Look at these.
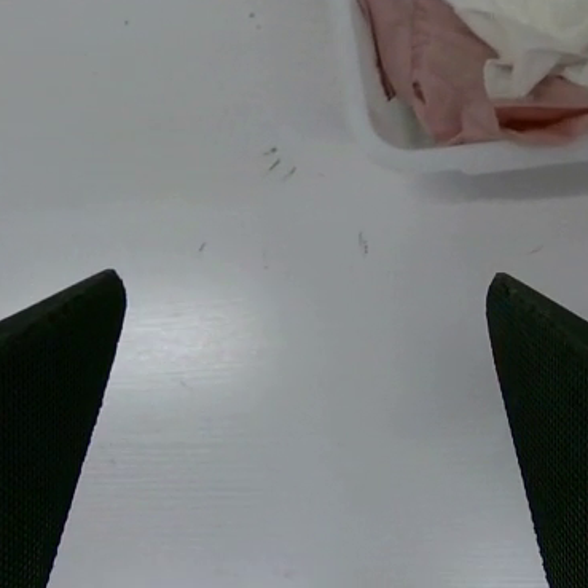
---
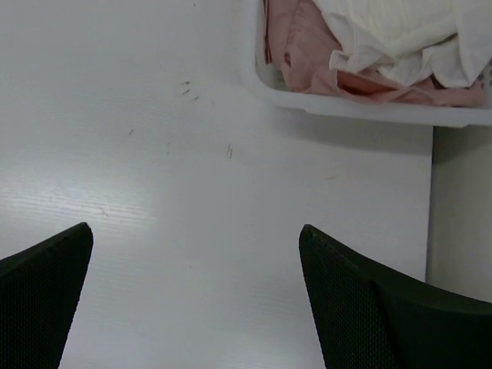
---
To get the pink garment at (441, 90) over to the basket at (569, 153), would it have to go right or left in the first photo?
Right
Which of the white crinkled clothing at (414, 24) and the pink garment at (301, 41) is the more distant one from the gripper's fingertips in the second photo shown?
The white crinkled clothing
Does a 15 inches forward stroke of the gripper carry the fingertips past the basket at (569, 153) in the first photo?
Yes
